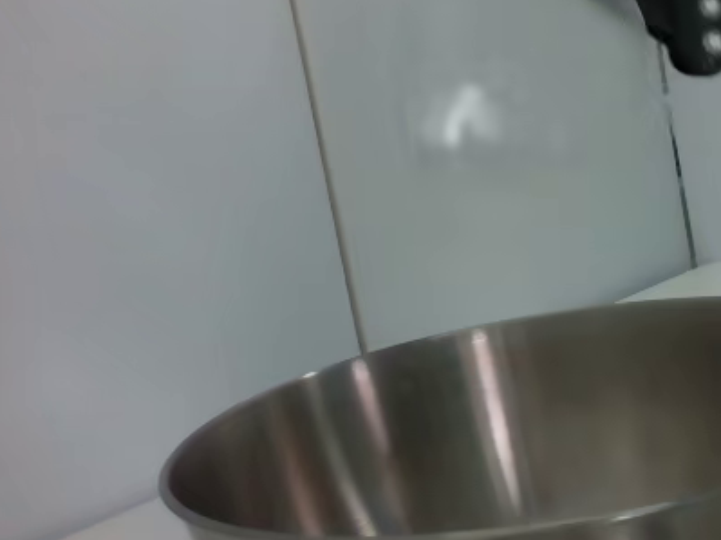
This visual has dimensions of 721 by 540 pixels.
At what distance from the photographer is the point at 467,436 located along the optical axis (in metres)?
0.381

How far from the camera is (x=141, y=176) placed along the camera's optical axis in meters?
0.592

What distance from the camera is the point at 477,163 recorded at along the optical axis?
29.40 inches

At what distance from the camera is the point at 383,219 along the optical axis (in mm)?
697

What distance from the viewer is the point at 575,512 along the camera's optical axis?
37.2cm

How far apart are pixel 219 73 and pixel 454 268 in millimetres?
215

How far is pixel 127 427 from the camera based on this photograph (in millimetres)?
594

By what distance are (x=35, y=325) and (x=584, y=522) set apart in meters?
0.414

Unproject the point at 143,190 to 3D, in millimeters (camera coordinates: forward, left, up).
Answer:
(593, 116, 43)

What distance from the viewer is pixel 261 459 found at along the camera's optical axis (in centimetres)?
34.0

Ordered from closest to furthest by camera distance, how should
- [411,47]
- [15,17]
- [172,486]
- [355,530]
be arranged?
[172,486]
[355,530]
[15,17]
[411,47]

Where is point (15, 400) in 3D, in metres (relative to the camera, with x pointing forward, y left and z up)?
(0.557, 0.171, -0.065)

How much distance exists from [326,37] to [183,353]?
20.8 cm

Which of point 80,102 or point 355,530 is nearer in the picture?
point 355,530

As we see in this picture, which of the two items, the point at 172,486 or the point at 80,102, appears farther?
the point at 80,102

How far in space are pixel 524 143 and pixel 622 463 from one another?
0.437 metres

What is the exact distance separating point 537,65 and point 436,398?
0.453 meters

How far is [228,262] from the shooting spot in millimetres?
627

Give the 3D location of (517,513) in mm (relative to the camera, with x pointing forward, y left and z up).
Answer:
(375, -54, -83)

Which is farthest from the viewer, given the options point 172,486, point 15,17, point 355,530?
point 15,17

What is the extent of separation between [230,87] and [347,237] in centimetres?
12.0

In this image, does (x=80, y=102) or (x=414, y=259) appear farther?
(x=414, y=259)

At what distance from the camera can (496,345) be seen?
1.278ft
